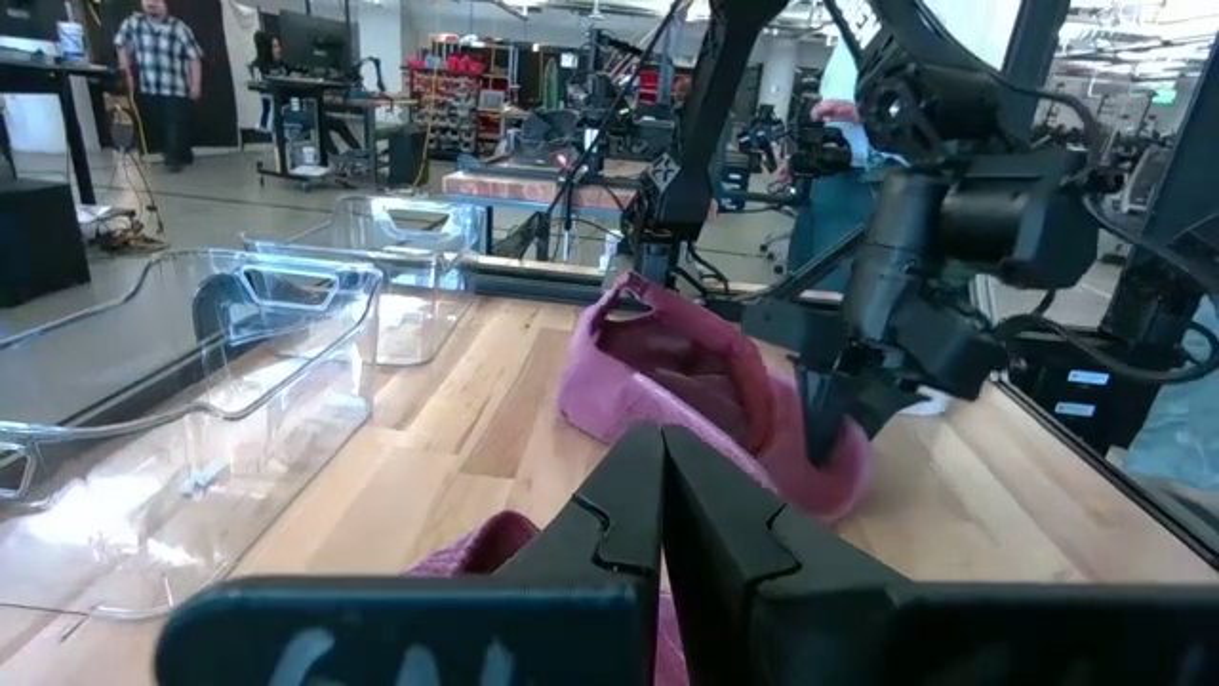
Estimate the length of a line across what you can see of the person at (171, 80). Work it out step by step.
Physical span: about 38.1 cm
Opposite edges: (138, 96), (200, 67)
Span in the image = sqrt((200 - 138)^2 + (96 - 67)^2) = 68 px
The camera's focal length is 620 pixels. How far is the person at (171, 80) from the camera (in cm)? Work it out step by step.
Distance from the camera = focal length * physical span / span in the image = 620 * 38.1 / 68 = 347.4 cm
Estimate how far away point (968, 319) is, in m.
0.36
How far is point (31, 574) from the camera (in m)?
0.30
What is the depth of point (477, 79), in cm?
383.6
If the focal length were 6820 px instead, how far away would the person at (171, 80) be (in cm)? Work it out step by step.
Distance from the camera = focal length * physical span / span in the image = 6820 * 38.1 / 68 = 3821.2 cm
